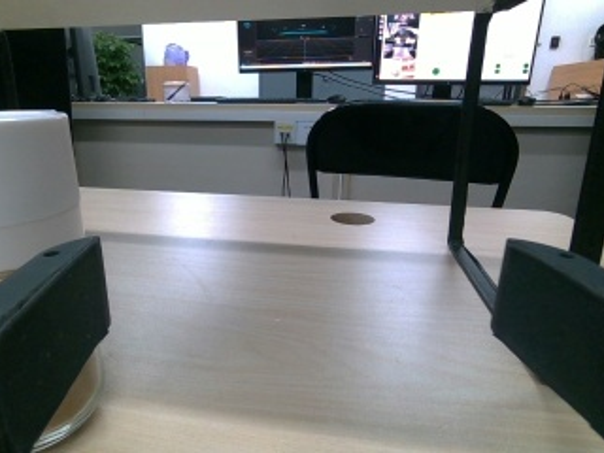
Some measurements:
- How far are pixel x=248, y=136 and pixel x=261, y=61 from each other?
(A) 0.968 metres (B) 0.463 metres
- (B) 0.463 metres
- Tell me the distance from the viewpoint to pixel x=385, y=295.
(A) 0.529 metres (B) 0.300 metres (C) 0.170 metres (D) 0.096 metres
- (B) 0.300 metres
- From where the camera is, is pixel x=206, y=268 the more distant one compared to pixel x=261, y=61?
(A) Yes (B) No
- (B) No
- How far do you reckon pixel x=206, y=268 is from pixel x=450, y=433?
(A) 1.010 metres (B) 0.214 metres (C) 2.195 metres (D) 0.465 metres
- (B) 0.214 metres
